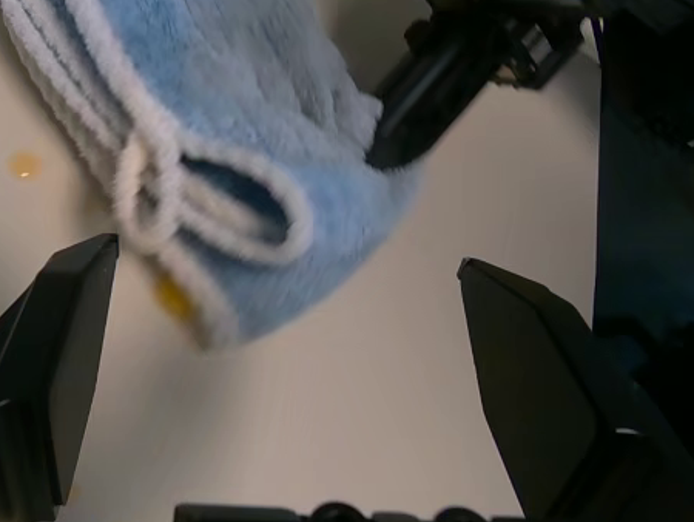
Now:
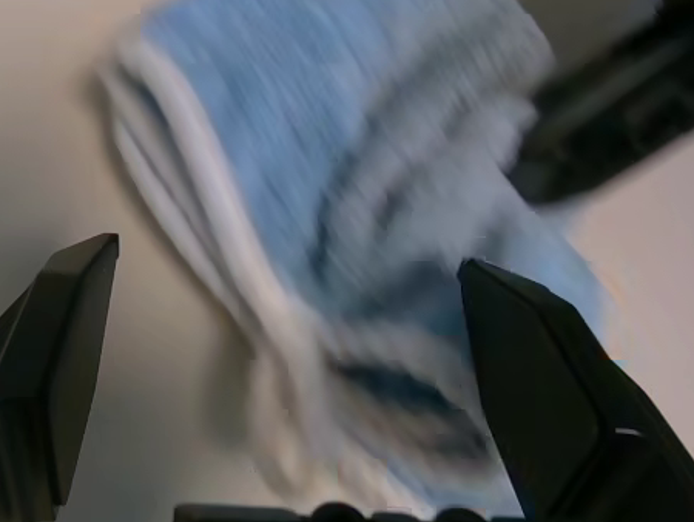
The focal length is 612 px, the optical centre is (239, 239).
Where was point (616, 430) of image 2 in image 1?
on the gripper
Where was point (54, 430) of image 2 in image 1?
on the gripper
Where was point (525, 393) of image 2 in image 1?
on the gripper
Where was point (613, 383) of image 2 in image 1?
on the gripper
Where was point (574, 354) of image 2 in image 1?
on the gripper
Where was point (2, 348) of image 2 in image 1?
on the gripper
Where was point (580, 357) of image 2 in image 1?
on the gripper
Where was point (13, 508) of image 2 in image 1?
on the gripper
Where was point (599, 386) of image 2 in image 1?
on the gripper
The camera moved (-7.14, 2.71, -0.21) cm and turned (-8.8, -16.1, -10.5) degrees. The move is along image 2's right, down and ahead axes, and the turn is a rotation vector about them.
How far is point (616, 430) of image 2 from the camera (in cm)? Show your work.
Same point in image 1: it moves with the camera, so can't triangulate
Depth by eye ≈ 7.7 cm
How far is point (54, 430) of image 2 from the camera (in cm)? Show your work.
Same point in image 1: it moves with the camera, so can't triangulate
Depth by eye ≈ 8.2 cm
